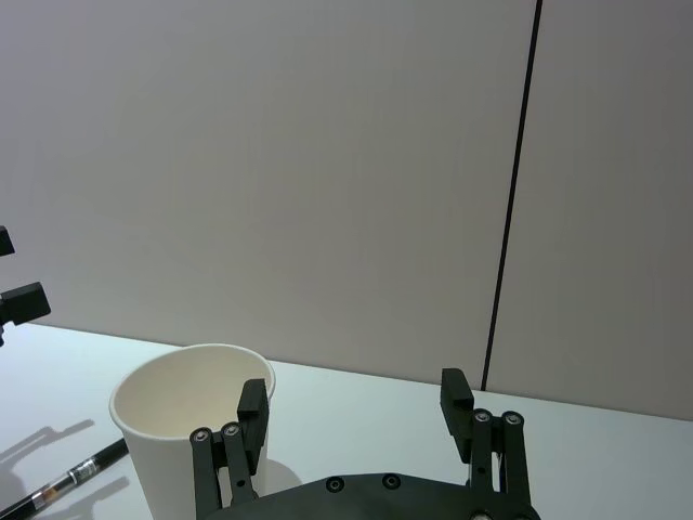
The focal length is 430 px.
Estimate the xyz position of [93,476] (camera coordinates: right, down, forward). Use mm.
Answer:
(-188, 163, 318)

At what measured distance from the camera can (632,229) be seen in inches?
13.02

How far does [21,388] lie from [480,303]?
443mm

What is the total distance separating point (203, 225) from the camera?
43.3cm

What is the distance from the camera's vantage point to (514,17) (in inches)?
11.89

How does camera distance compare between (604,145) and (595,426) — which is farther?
(595,426)

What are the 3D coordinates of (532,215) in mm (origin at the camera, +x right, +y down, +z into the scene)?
(154, -37, 347)

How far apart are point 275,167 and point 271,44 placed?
101 millimetres

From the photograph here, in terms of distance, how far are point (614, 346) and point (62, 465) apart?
0.464 meters

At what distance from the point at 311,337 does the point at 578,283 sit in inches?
10.11

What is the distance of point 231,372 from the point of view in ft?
0.922

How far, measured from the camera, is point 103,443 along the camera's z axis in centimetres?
34.9

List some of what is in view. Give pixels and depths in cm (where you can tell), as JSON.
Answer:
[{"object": "pen", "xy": [65, 477], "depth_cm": 30.7}, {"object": "cup", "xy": [184, 429]}]

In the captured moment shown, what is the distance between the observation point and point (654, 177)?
0.314 meters

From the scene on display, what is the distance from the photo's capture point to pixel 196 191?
1.380 ft

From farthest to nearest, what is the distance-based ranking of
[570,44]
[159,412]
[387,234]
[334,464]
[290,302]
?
1. [290,302]
2. [387,234]
3. [334,464]
4. [570,44]
5. [159,412]

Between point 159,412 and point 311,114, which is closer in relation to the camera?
point 159,412

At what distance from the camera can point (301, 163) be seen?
38.3 centimetres
